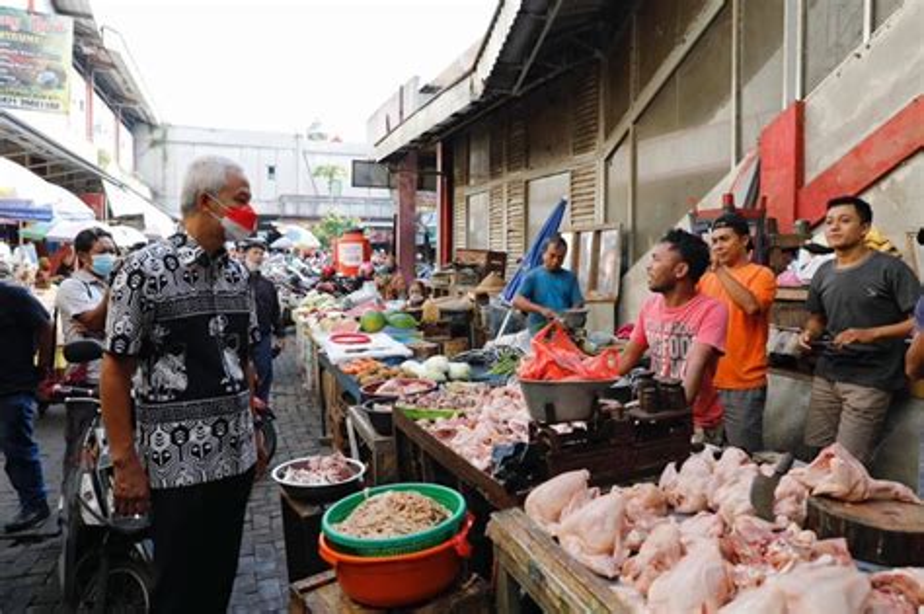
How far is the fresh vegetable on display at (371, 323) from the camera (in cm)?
810.9
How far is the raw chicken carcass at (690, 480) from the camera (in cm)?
228.3
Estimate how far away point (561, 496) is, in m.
2.205
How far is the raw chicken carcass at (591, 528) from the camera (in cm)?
196.4
